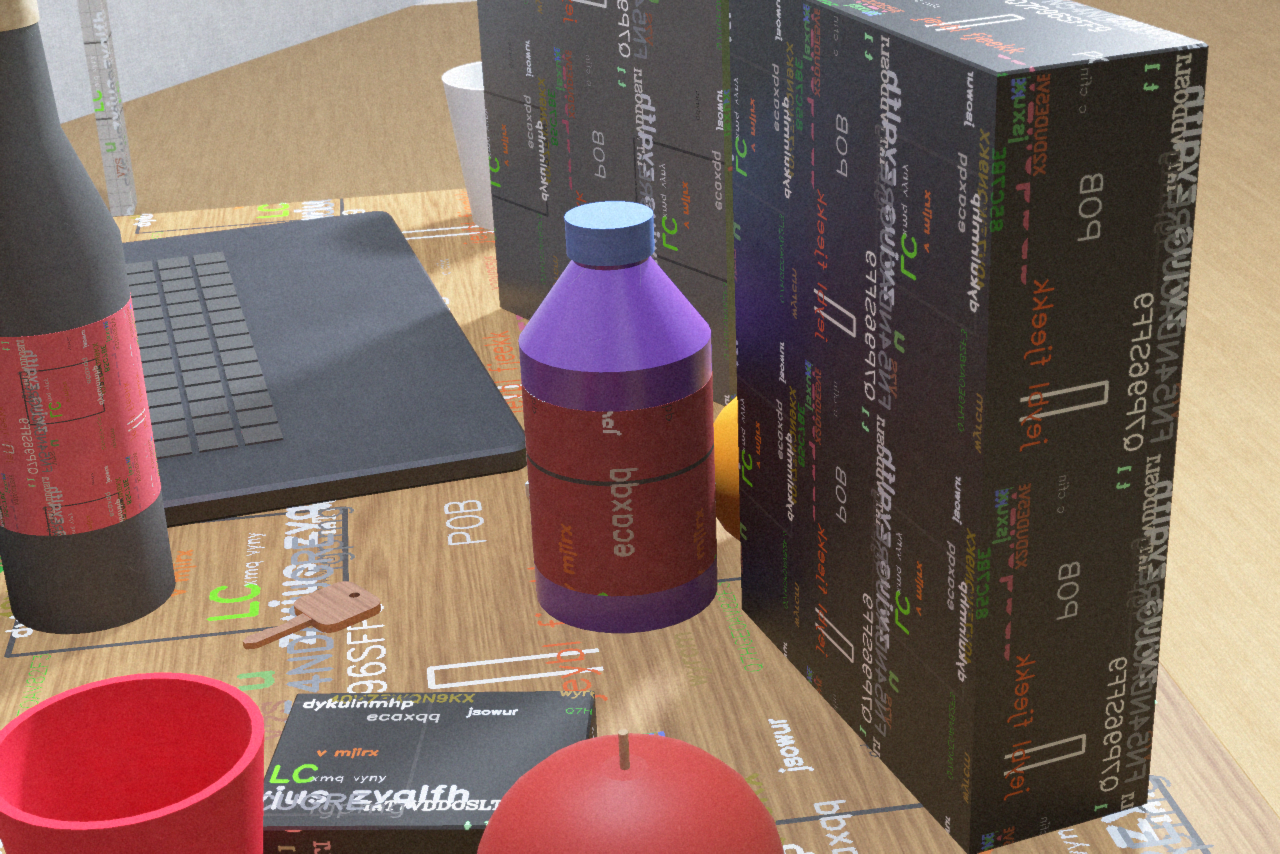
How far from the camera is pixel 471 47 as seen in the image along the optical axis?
4.698 meters

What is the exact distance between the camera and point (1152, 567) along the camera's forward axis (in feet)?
1.758

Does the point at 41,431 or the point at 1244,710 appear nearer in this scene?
the point at 41,431

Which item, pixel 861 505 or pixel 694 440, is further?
pixel 694 440

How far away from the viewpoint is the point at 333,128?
4.052 metres

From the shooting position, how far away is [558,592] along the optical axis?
68.0 centimetres

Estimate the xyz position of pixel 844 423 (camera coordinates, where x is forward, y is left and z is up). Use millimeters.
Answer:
(576, -61, 1)

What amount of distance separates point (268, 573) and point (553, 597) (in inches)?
4.67

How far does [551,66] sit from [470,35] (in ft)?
13.256

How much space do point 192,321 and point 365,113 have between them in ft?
10.805

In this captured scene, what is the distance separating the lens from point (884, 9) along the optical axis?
52.8cm

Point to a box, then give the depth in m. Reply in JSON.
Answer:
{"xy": [408, 767], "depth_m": 0.554}

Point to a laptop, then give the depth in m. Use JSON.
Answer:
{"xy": [306, 369], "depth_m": 0.883}

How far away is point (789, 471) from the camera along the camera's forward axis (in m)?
0.622

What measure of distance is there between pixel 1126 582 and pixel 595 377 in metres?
0.191

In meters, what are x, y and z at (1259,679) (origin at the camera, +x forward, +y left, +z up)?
(1.942, -0.627, -0.256)

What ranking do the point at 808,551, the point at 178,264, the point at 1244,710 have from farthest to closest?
the point at 1244,710
the point at 178,264
the point at 808,551

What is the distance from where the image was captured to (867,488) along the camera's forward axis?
56.9 cm

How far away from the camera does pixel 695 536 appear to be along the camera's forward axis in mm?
673
